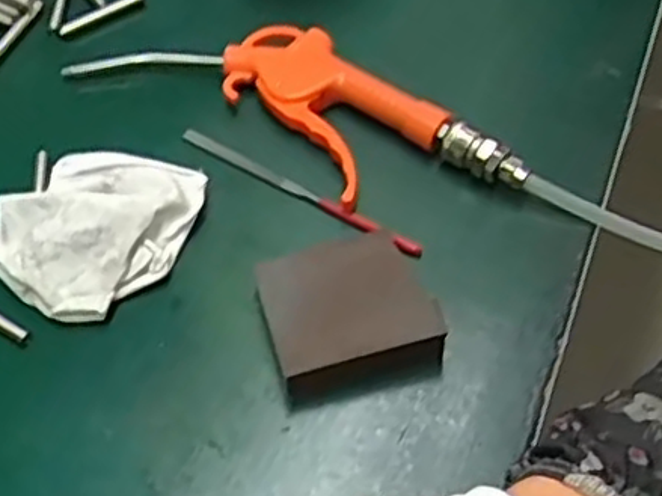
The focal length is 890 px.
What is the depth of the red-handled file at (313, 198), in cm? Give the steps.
Edges: (184, 133), (422, 254)
Actual size ≈ 14.9 cm
Apparent size = √((422 - 184)² + (254 - 133)²) = 267 px
Depth = focal length · actual size / apparent size = 890 · 14.9 / 267 = 49.7 cm
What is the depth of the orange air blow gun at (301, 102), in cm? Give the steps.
Edges: (63, 72), (526, 178)
Actual size ≈ 27.3 cm
Apparent size = √((526 - 63)² + (178 - 72)²) = 475 px
Depth = focal length · actual size / apparent size = 890 · 27.3 / 475 = 51.2 cm
